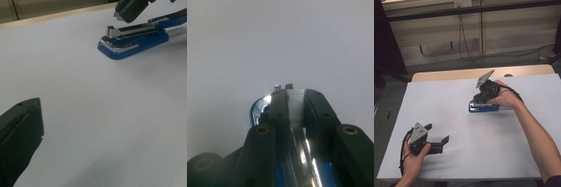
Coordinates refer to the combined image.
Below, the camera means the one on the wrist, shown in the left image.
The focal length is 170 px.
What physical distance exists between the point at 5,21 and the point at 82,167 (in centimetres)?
145.9

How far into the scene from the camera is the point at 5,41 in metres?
0.312

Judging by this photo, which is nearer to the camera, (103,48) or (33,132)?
(33,132)

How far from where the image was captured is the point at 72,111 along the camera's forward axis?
7.41 inches

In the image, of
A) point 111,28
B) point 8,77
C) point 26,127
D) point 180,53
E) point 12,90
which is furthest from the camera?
point 180,53

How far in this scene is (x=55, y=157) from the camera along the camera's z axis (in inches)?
5.90

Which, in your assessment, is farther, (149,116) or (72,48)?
(72,48)

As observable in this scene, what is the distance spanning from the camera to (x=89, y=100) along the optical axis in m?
0.200

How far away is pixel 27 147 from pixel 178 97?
18.4 cm

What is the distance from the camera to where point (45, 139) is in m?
0.163

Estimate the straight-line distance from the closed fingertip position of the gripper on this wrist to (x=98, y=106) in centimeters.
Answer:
8.1

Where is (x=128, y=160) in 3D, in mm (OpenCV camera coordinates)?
(30, 59, 146)

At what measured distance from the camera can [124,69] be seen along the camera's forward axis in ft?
0.801

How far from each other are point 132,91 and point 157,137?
6.8cm

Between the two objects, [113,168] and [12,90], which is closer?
[113,168]

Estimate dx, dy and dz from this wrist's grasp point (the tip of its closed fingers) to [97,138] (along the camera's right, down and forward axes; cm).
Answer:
(-1.2, 3.6, 5.0)

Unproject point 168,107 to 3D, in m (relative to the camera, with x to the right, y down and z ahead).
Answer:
(0.086, 0.016, 0.189)

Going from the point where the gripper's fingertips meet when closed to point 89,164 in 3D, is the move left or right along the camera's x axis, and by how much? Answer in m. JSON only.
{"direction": "left", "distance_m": 0.020}

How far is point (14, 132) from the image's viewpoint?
0.222ft

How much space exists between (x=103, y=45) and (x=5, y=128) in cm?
23.3

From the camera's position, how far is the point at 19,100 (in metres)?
0.200

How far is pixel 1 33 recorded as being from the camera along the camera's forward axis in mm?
332

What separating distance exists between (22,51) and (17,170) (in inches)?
9.85

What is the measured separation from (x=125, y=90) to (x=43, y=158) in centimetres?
12.0

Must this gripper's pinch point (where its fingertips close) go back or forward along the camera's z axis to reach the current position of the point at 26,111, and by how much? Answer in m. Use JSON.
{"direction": "back", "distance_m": 0.035}

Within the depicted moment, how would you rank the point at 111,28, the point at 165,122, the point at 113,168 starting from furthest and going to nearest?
the point at 111,28 > the point at 165,122 > the point at 113,168

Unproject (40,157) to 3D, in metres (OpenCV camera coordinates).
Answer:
(-0.046, 0.056, 0.150)
